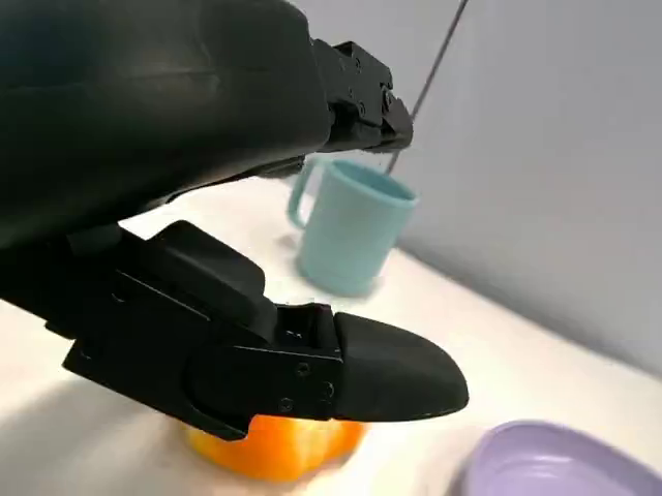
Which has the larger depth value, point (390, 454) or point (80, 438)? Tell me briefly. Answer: Between point (390, 454) and point (80, 438), the more distant from the lens is point (390, 454).
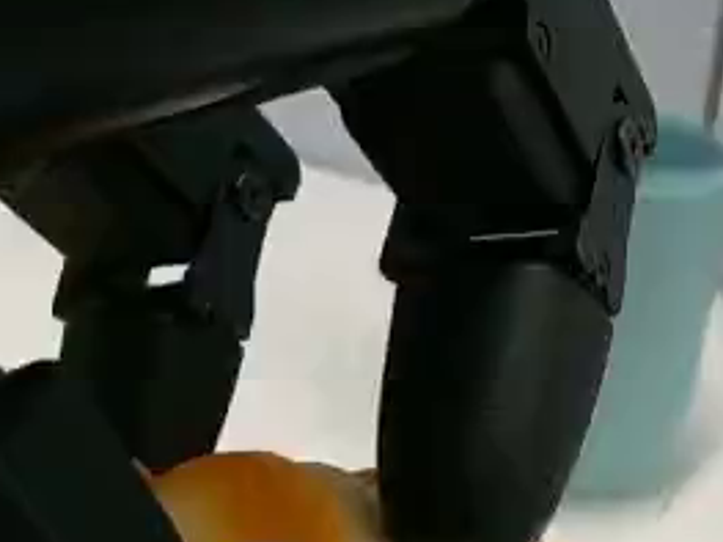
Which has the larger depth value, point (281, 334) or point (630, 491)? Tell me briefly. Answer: Between point (281, 334) and point (630, 491), the more distant from the lens is point (281, 334).
